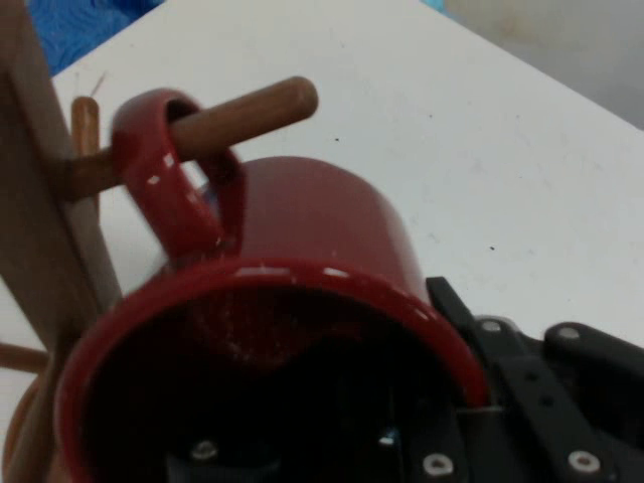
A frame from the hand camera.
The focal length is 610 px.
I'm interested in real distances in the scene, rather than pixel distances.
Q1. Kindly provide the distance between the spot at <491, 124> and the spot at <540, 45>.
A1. 0.442m

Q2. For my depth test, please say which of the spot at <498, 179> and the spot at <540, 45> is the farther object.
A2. the spot at <540, 45>

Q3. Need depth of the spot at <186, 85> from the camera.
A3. 0.507m

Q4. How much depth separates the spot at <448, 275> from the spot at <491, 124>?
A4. 0.081m

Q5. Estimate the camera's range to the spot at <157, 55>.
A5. 0.519m

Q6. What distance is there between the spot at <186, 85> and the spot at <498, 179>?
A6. 0.268m

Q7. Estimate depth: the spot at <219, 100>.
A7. 0.503m

